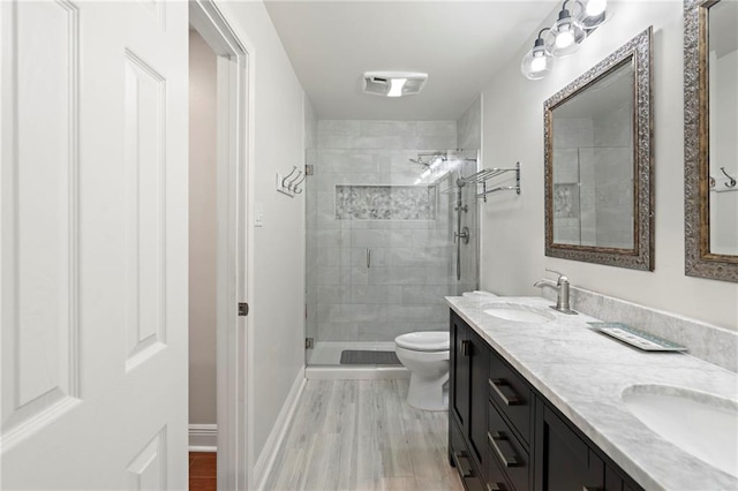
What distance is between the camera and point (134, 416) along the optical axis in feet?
2.31

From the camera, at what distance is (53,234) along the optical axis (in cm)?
53

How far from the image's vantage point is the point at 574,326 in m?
1.42

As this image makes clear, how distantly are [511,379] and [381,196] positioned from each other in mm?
2631

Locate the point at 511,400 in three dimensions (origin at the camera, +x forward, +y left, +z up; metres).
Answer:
(1.17, -0.44, -0.48)

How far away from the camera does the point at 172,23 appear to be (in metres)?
0.84

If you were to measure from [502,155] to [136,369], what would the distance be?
2.55 m

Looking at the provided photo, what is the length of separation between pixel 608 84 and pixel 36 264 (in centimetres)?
188

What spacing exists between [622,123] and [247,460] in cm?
206

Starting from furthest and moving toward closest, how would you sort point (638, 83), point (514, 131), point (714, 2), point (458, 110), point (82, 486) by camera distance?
point (458, 110), point (514, 131), point (638, 83), point (714, 2), point (82, 486)

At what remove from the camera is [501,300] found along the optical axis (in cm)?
195

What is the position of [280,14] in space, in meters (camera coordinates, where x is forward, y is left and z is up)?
(2.00, 0.46, 1.22)

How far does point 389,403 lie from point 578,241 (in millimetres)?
1734

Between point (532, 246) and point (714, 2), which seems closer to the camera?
point (714, 2)

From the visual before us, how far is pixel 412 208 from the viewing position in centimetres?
361

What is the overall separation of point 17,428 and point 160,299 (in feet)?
1.15

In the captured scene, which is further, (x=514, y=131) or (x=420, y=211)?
(x=420, y=211)

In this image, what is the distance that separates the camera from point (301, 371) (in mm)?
3074

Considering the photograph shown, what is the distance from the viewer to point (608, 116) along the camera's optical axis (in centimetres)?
155

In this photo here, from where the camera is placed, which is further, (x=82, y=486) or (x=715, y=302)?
(x=715, y=302)

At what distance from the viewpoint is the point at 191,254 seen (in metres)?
2.17

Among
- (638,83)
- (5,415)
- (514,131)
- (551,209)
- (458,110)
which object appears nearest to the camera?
(5,415)

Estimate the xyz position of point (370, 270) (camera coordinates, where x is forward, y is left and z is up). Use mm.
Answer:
(3654, -17, -238)
